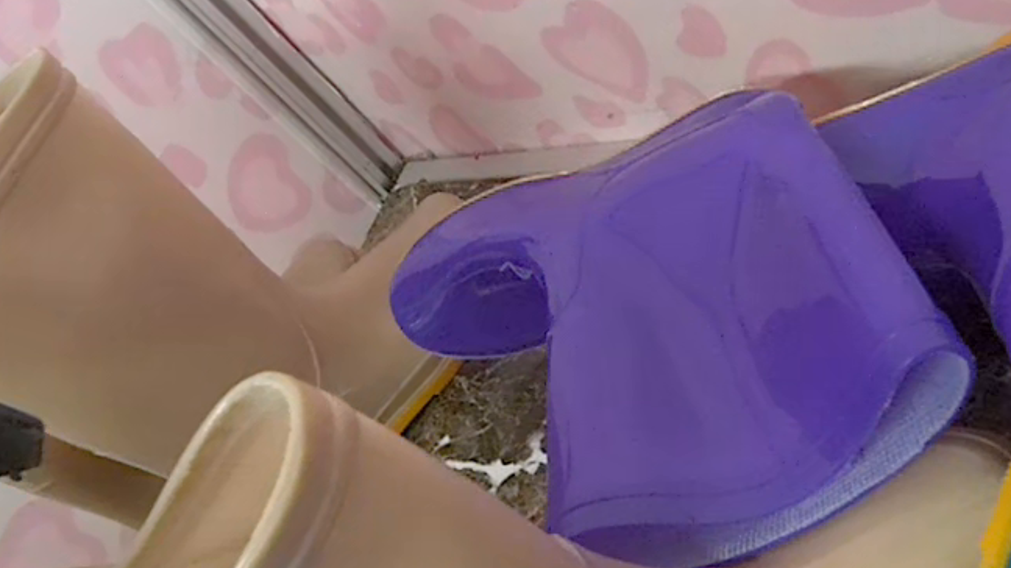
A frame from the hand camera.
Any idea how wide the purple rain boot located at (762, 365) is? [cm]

15.3 cm

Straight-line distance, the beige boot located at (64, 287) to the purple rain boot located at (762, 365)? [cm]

32.4 cm

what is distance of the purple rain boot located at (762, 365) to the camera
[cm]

38.5 cm

